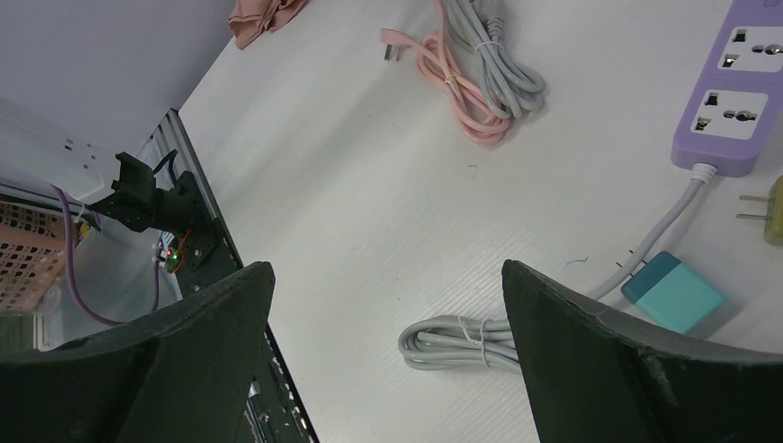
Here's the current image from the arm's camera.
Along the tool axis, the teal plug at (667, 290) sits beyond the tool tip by 5.0 cm.
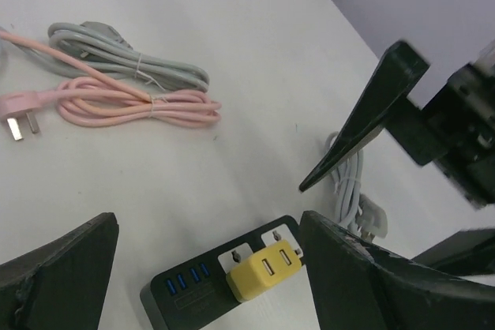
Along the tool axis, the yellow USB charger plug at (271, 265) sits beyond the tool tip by 2.3 cm.
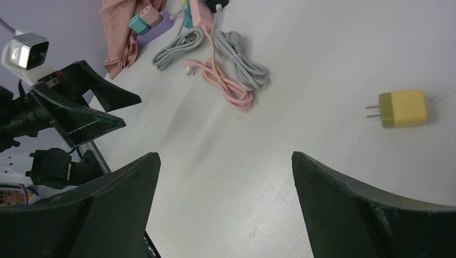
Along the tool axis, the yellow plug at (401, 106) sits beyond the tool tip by 11.6 cm.
